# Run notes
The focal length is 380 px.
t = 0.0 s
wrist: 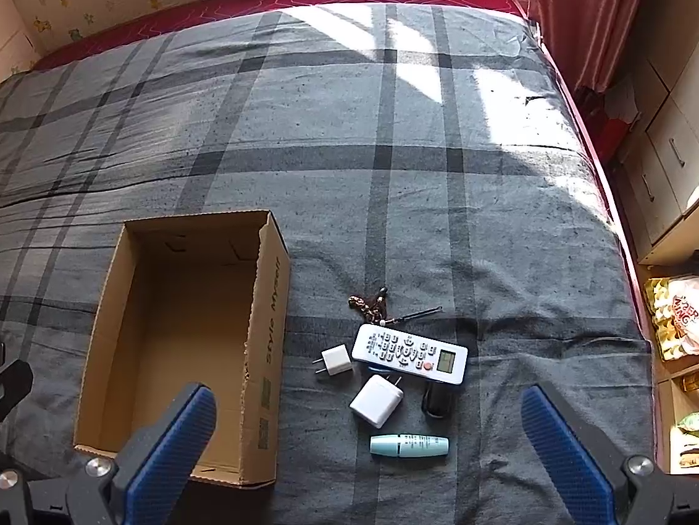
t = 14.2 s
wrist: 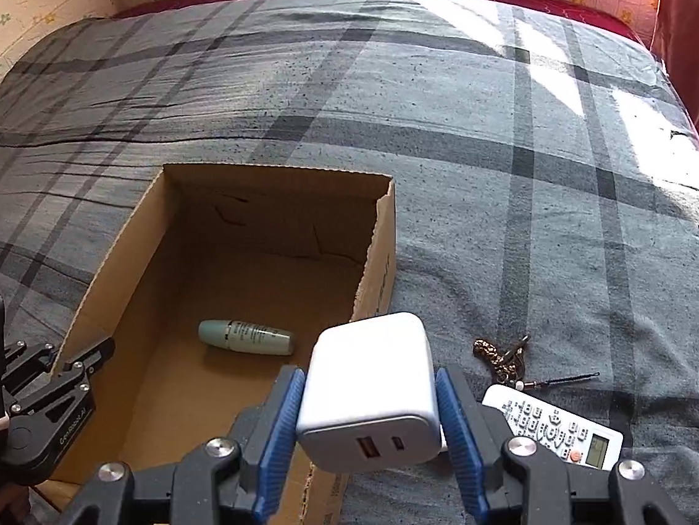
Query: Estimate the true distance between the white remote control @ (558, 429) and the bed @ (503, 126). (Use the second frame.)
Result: About 38.4 cm
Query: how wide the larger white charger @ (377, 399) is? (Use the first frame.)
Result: About 4.5 cm
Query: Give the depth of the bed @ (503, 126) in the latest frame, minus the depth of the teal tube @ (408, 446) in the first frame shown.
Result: 7.8 cm
